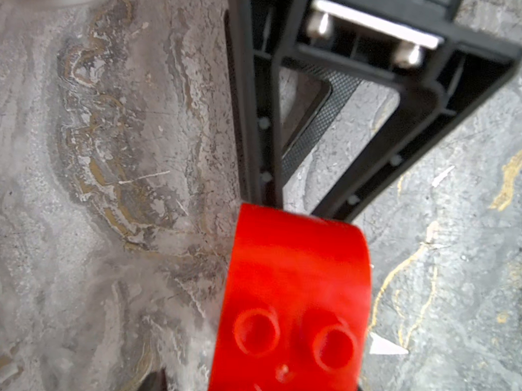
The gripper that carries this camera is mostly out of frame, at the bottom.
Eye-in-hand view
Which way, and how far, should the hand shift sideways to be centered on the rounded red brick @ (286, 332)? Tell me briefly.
Maybe 8 mm right.

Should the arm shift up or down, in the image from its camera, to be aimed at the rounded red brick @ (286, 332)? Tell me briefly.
Camera frame says up.

